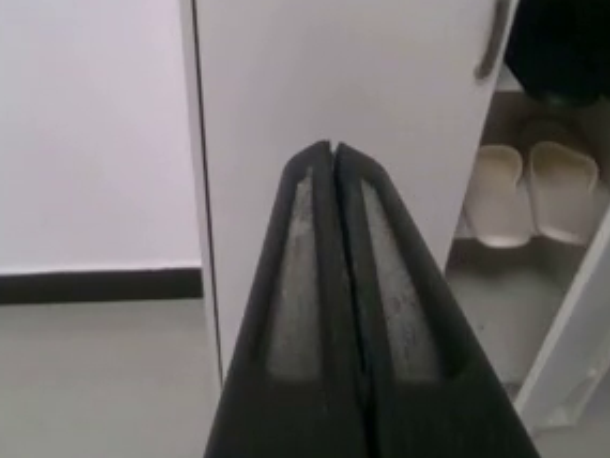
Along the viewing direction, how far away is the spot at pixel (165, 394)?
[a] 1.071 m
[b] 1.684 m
[a] 1.071 m
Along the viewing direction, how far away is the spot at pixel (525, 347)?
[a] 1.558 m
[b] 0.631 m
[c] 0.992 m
[c] 0.992 m
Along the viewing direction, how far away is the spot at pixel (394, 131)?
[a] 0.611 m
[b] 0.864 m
[a] 0.611 m
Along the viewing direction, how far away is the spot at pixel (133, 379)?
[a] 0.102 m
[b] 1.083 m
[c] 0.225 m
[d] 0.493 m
[b] 1.083 m
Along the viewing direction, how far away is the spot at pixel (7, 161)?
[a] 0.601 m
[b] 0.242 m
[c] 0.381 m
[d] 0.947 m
[d] 0.947 m
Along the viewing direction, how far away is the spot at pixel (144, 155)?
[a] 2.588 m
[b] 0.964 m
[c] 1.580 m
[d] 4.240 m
[b] 0.964 m
